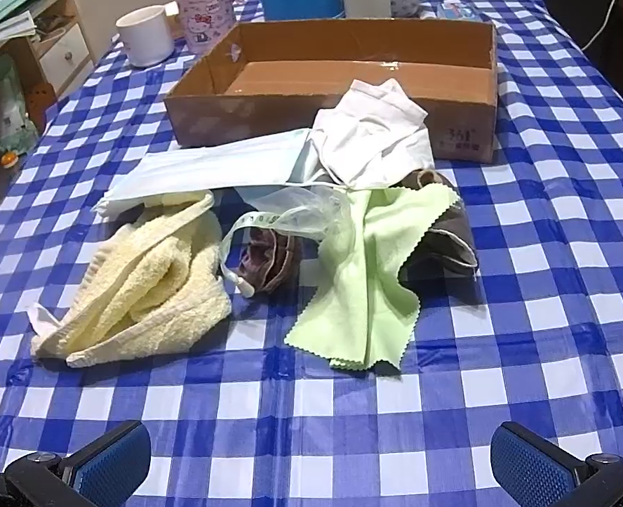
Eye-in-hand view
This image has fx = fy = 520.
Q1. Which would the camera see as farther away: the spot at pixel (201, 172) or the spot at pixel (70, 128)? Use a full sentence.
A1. In terms of distance to the camera, between the spot at pixel (201, 172) and the spot at pixel (70, 128) the larger belongs to the spot at pixel (70, 128).

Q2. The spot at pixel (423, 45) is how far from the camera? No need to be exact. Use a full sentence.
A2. The spot at pixel (423, 45) lies at roughly 62 cm from the camera.

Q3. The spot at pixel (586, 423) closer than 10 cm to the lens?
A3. No

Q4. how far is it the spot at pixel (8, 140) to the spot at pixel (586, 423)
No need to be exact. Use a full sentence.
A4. distance from the spot at pixel (8, 140) to the spot at pixel (586, 423) is roughly 149 cm

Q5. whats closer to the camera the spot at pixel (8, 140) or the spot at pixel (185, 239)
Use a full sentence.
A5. Comparing the spot at pixel (8, 140) and the spot at pixel (185, 239), the smaller distance from the camera belongs to the spot at pixel (185, 239).

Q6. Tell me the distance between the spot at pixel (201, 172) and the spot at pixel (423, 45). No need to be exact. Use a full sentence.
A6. The straight-line distance between the spot at pixel (201, 172) and the spot at pixel (423, 45) is 36 cm.

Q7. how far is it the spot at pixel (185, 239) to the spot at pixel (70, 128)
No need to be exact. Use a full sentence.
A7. The distance of the spot at pixel (185, 239) from the spot at pixel (70, 128) is about 42 cm.

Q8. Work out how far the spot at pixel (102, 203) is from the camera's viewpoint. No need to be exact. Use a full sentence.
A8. Measured from the camera, the spot at pixel (102, 203) is 46 cm away.

